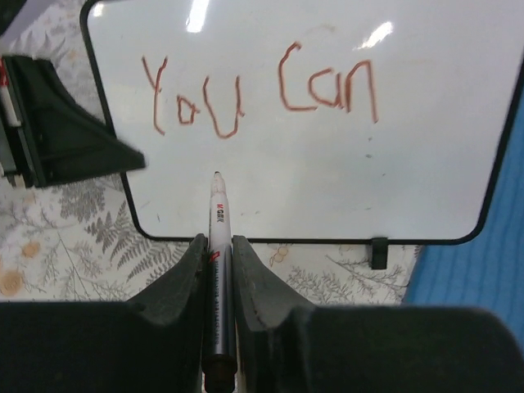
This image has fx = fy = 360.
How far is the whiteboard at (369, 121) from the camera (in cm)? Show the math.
Real size ≈ 29.5 cm
Opposite edges: (108, 121), (511, 121)
Size in pixels = 511 - 108 = 403 px
Distance from the camera = focal length * real size / size in pixels = 360 * 29.5 / 403 = 26.4 cm
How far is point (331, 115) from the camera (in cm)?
25.6
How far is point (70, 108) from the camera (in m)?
0.280
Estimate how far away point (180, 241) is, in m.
0.347
